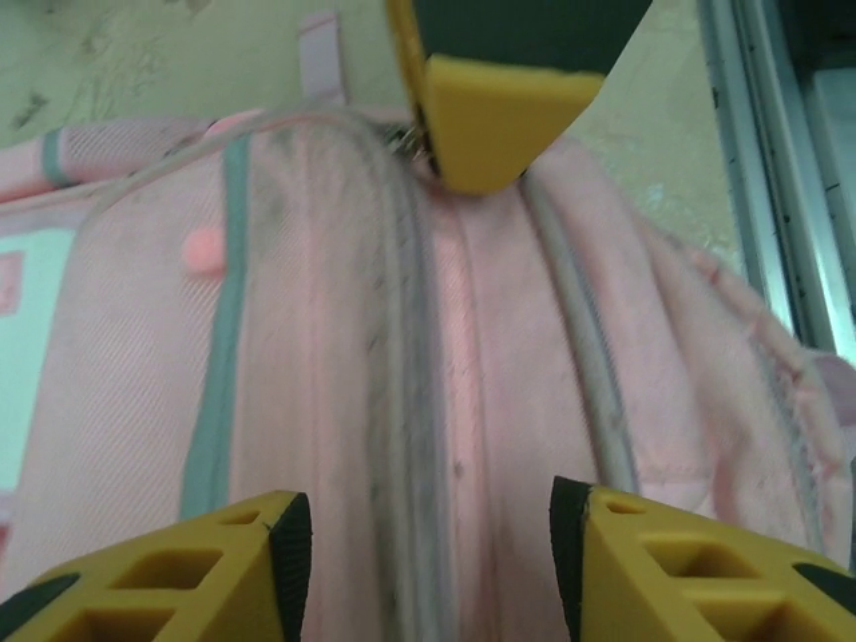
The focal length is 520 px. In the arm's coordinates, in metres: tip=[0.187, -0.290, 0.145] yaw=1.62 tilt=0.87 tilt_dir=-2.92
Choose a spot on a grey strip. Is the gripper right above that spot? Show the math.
Grey strip: at (197, 498)
Where the gripper would land: (490, 522)
Error right in the image ~ -0.064 m
Error up in the image ~ 0.003 m
Image right, in the arm's axes = (cos(yaw), sin(yaw)) = (cos(1.62), sin(1.62)) = (-0.049, 0.999)
Image up, in the arm's axes = (-sin(yaw), cos(yaw)) = (-0.999, -0.049)
Move = error right * image right + error up * image up = -0.064 * (-0.049, 0.999) + 0.003 * (-0.999, -0.049) = (0.000, -0.064) m
Target = tip + move = (0.187, -0.290) + (0.000, -0.064) = (0.187, -0.354) m
Distance to move = sqrt(0.000**2 + (-0.064)**2) = 0.064 m
Lined up (within 0.02 m)? 0.064 >= 0.02, so no
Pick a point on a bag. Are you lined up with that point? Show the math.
Bag: at (286, 313)
Where the gripper would land: (490, 522)
Error right in the image ~ -0.039 m
Error up in the image ~ 0.047 m
Image right, in the arm's axes = (cos(yaw), sin(yaw)) = (cos(1.62), sin(1.62)) = (-0.049, 0.999)
Image up, in the arm's axes = (-sin(yaw), cos(yaw)) = (-0.999, -0.049)
Move = error right * image right + error up * image up = -0.039 * (-0.049, 0.999) + 0.047 * (-0.999, -0.049) = (-0.045, -0.041) m
Target = tip + move = (0.187, -0.290) + (-0.045, -0.041) = (0.142, -0.331) m
Distance to move = sqrt((-0.045)**2 + (-0.041)**2) = 0.061 m
Lined up (within 0.02 m)? 0.061 >= 0.02, so no
